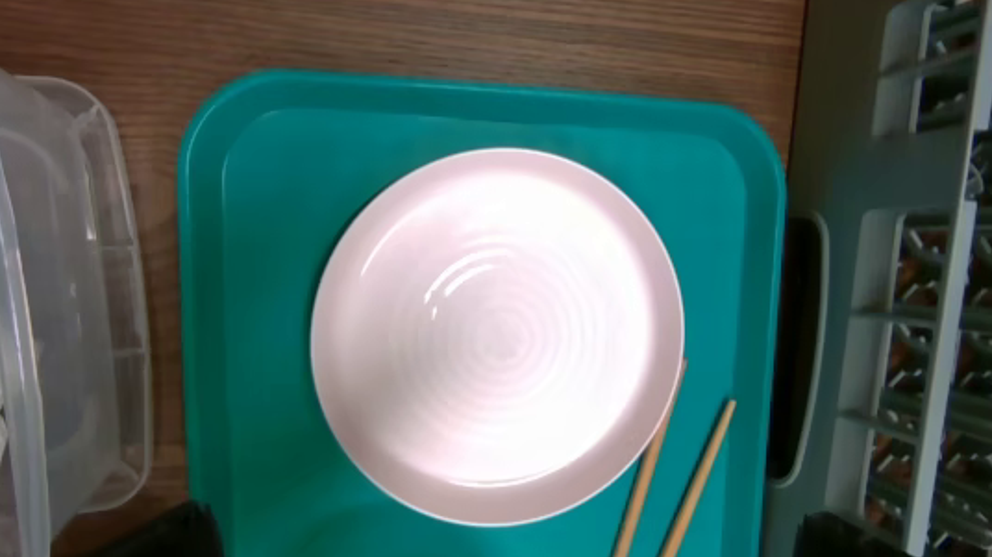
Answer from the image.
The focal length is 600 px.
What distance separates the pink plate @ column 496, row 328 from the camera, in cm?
30.8

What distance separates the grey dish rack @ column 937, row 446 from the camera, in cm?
26.1

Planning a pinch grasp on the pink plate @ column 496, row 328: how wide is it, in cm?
18.6

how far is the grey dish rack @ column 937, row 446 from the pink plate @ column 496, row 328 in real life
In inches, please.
8.1

